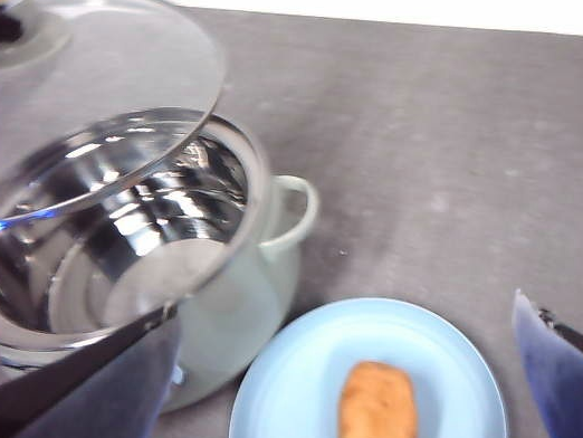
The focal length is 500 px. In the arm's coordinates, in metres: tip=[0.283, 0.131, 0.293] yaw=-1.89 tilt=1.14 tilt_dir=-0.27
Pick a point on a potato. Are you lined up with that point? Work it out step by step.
Potato: pixel (378, 411)
Where the gripper would land, going straight down: below the picture
Error right in the picture ≈ -0.001 m
Error up in the picture ≈ 0.068 m
Picture right, in the arm's axes = (cos(yaw), sin(yaw)) = (cos(-1.89), sin(-1.89)) = (-0.314, -0.949)
Picture up, in the arm's axes = (-sin(yaw), cos(yaw)) = (0.949, -0.314)
Move = error right × picture right + error up × picture up = -0.001 × (-0.314, -0.949) + 0.068 × (0.949, -0.314) = (0.065, -0.020) m
New position = tip + move = (0.283, 0.131) + (0.065, -0.020) = (0.348, 0.111) m
Distance to move = √(0.065² + (-0.020)²) = 0.068 m
Lined up (within 0.02 m)? 0.068 ≥ 0.02, so no
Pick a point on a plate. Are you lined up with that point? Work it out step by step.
Plate: pixel (431, 368)
Where the gripper would land, going straight down: below the picture
Error right in the picture ≈ 0.042 m
Error up in the picture ≈ 0.122 m
Picture right, in the arm's axes = (cos(yaw), sin(yaw)) = (cos(-1.89), sin(-1.89)) = (-0.314, -0.949)
Picture up, in the arm's axes = (-sin(yaw), cos(yaw)) = (0.949, -0.314)
Move = error right × picture right + error up × picture up = 0.042 × (-0.314, -0.949) + 0.122 × (0.949, -0.314) = (0.103, -0.078) m
New position = tip + move = (0.283, 0.131) + (0.103, -0.078) = (0.386, 0.053) m
Distance to move = √(0.103² + (-0.078)²) = 0.129 m
Lined up (within 0.02 m)? 0.129 ≥ 0.02, so no
